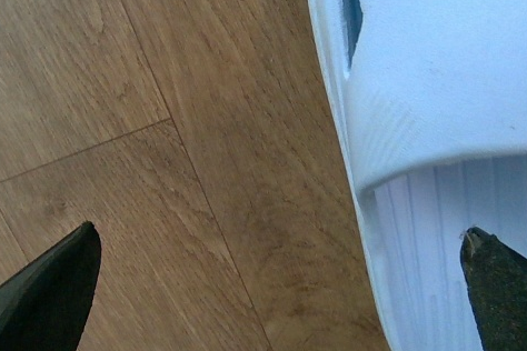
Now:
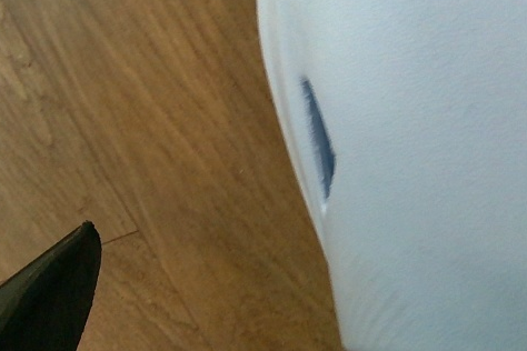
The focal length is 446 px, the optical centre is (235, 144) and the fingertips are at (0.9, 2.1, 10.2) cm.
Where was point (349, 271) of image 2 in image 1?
[367, 109]
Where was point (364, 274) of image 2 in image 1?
[381, 106]
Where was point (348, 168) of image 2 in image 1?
[374, 18]
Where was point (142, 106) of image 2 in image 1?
out of view
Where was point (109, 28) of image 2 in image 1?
out of view
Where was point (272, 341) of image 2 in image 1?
[281, 231]
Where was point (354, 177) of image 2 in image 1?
[378, 24]
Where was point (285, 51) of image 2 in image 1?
out of view
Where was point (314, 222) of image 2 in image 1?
[332, 108]
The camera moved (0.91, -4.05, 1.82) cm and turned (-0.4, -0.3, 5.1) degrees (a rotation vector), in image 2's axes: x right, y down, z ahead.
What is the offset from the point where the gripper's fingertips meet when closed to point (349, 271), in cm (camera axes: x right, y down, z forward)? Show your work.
Same point in image 1: (367, 109)
Lens distortion: small
Without the rotation = (367, 109) rotated by (0.4, 0.3, -5.1) degrees = (366, 94)
Shift in y = 94 − 271 = -177 px
Pixels from centre = 94 − 144 = -50 px
Depth = (focal length × move down − pixels from centre × move ahead) ÷ shift = (446 × (-4.05) − (-50) × 1.82) ÷ (-177) = (-1806.3 − (-91)) ÷ (-177) = -1715.3 ÷ (-177) = 9.7 cm
Right of the camera = (x − centre x) × depth ÷ focal length = (349 − 235) × 9.7 ÷ 446 = 2.5 cm
Down from the camera = (y − centre y) × depth ÷ focal length = (271 − 144) × 9.7 ÷ 446 = 2.8 cm
Offset = (right, down, depth) − fingertips = (2.5, 2.8, 9.7) − (0.9, 2.1, 10.2) = (1.6, 0.7, -0.5) cm
If I closed now, would that point be between the fingertips? yes
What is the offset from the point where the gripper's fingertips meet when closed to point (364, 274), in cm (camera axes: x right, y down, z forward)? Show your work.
Same point in image 1: (381, 106)
Lens distortion: small
Without the rotation = (381, 106) rotated by (0.4, 0.3, -5.1) degrees = (380, 90)
Shift in y = 90 − 274 = -184 px
Pixels from centre = 90 − 144 = -54 px
Depth = (focal length × move down − pixels from centre × move ahead) ÷ shift = (446 × (-4.05) − (-54) × 1.82) ÷ (-184) = (-1806.3 − (-98.28)) ÷ (-184) = -1708.02 ÷ (-184) = 9.3 cm
Right of the camera = (x − centre x) × depth ÷ focal length = (364 − 235) × 9.3 ÷ 446 = 2.7 cm
Down from the camera = (y − centre y) × depth ÷ focal length = (274 − 144) × 9.3 ÷ 446 = 2.7 cm
Offset = (right, down, depth) − fingertips = (2.7, 2.7, 9.3) − (0.9, 2.1, 10.2) = (1.8, 0.6, -0.9) cm
If I closed now, would that point be between the fingertips? yes
